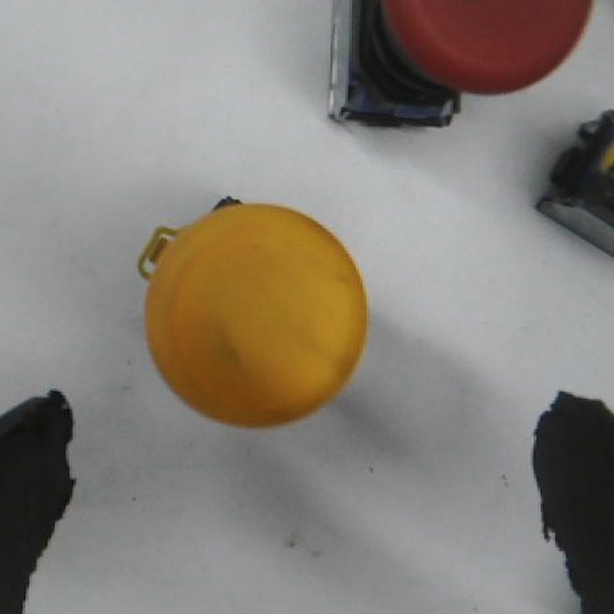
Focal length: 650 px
> Suppose the image is cut in two down the middle and only the right piece is saved. Is the red button @ [474, 46] in the saved piece?
A: yes
B: no
A
> Suppose the robot is aiming for the red button @ [474, 46] but is positioned above the yellow button @ [257, 311] by mistake. To fix this, should it move left or right?
A: right
B: left
A
